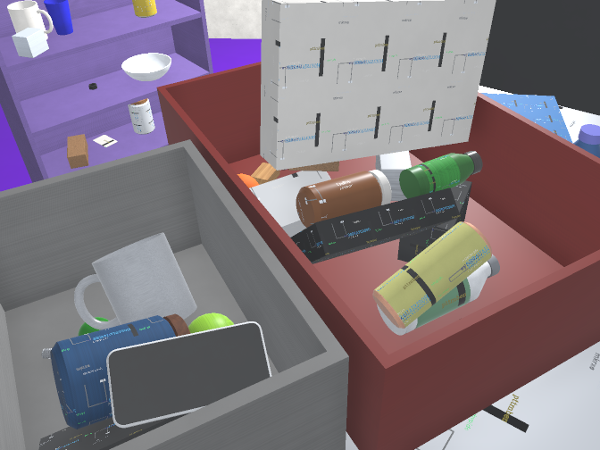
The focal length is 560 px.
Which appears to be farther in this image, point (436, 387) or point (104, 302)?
point (104, 302)

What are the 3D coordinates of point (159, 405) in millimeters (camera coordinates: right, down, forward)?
(-123, 158, 493)

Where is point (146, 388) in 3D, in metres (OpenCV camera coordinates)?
(-0.135, 0.144, 0.497)

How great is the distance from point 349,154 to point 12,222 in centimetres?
42.5

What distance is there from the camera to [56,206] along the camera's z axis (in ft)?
2.268

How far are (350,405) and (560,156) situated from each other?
0.419m

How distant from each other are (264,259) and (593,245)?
43.9 centimetres

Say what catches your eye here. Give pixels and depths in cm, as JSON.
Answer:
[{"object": "jar", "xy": [342, 196], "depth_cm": 71.5}, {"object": "can", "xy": [432, 274], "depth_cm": 60.4}, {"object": "phone", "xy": [184, 372], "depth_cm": 50.6}, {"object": "box", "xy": [376, 226], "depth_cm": 62.0}]

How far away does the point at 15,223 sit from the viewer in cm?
67.9

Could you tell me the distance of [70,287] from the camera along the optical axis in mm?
767

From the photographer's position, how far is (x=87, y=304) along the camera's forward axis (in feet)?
2.449

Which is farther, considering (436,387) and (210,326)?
(210,326)

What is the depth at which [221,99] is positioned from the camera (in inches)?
36.21

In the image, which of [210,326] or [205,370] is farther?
[210,326]

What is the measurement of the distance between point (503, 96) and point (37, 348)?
3.024 feet

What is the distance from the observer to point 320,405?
486mm

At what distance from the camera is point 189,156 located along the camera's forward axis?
713 millimetres

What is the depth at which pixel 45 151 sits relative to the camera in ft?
6.811
